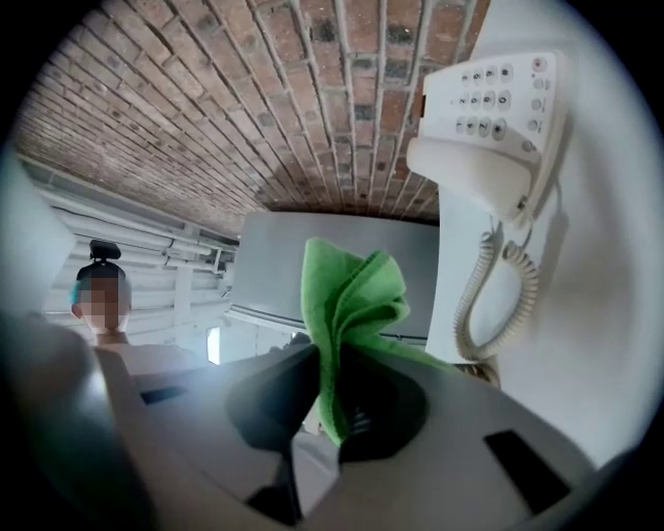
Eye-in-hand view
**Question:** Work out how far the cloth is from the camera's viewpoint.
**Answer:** It's 0.098 metres away.

